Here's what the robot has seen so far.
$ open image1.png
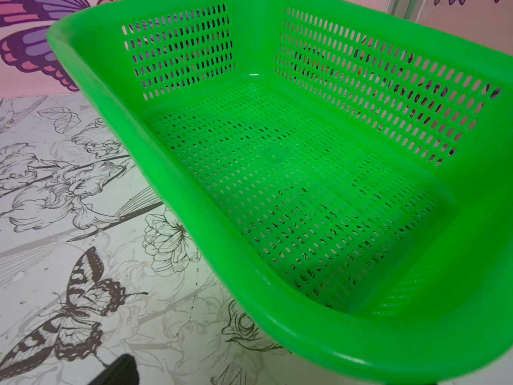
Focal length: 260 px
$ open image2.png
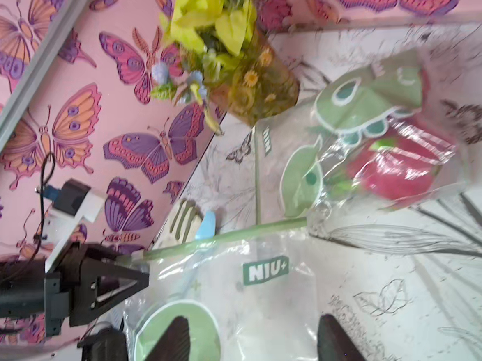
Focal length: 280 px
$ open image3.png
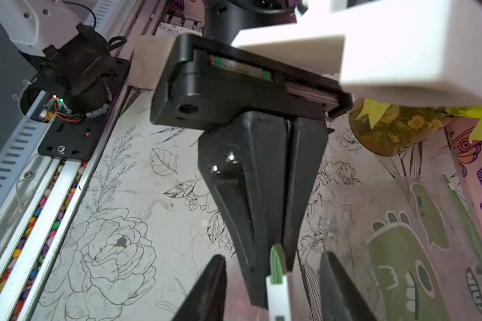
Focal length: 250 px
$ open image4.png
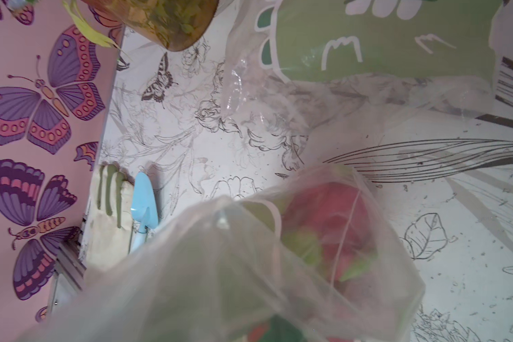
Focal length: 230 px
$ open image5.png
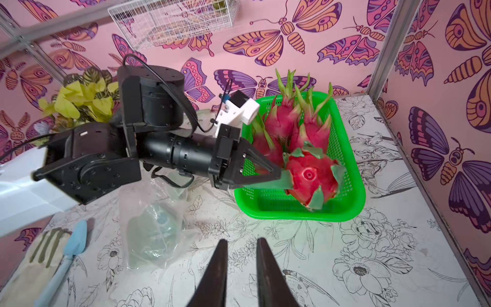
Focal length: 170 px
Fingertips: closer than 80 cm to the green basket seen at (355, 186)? Yes
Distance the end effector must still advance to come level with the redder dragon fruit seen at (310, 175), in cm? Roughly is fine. 16
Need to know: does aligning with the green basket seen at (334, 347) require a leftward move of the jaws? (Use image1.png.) No
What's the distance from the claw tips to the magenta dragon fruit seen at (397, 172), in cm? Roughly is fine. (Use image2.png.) 28
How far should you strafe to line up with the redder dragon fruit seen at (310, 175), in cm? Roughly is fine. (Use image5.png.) 11 to the right
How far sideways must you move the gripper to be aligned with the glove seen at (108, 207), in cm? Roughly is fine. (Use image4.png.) 25 to the left
